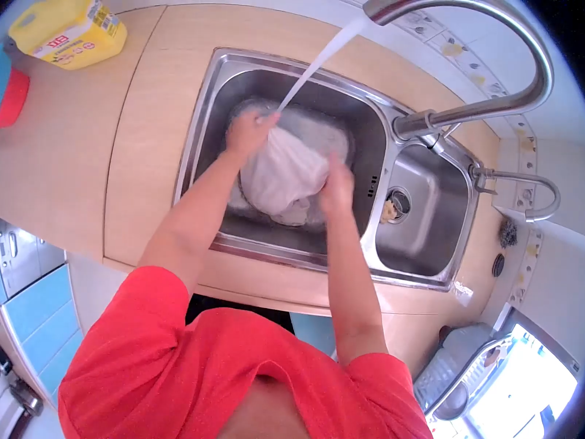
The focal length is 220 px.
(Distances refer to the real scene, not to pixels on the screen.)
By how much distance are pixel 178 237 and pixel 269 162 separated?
260 millimetres

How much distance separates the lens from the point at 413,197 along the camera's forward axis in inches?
23.87

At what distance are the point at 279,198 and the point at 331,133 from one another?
0.22 metres

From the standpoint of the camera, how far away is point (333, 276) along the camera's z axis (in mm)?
363

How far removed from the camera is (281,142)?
0.42 meters

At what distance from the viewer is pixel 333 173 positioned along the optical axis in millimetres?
399

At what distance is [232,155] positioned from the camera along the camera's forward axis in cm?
37.1

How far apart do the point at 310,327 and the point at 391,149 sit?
32.04 inches

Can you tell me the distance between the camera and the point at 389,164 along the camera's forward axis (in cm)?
42.2

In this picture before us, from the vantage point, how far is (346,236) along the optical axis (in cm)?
36.7

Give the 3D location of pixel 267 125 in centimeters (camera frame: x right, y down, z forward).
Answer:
(-4.5, -19.1, 42.3)

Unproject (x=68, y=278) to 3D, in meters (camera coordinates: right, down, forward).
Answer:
(-1.701, 0.431, 1.017)

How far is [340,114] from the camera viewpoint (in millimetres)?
527

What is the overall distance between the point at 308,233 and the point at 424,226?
14.40 inches

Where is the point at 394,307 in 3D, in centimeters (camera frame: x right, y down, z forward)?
(25.8, 21.1, 48.2)

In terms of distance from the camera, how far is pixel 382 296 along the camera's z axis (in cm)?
47.3
